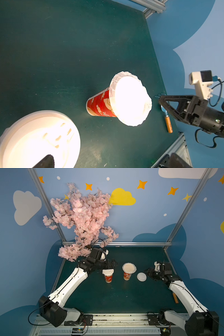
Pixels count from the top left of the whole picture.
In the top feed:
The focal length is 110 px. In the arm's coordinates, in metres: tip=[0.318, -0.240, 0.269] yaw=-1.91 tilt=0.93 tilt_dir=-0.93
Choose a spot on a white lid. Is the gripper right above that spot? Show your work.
White lid: at (38, 144)
Spot straight below the gripper: (77, 142)
Gap right in the image ~ -0.045 m
Gap up in the image ~ 0.002 m
Image right, in the arm's axes = (cos(yaw), sin(yaw)) = (cos(-1.91), sin(-1.91)) = (-0.333, -0.943)
Image up, in the arm's axes = (-sin(yaw), cos(yaw)) = (0.943, -0.333)
Move = gap right * image right + gap up * image up = -0.045 * (-0.333, -0.943) + 0.002 * (0.943, -0.333) = (0.017, 0.042) m
New position = tip + move = (0.318, -0.240) + (0.017, 0.042) = (0.335, -0.198) m
Distance to move = sqrt(0.017**2 + 0.042**2) = 0.045 m
Lined up (within 0.02 m)? 0.045 >= 0.02, so no
